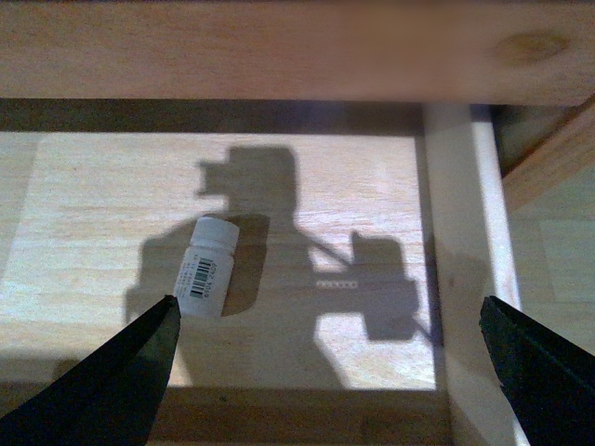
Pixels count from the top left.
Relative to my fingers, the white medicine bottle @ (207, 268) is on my left.
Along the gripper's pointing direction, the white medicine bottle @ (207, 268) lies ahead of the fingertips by ten centimetres.
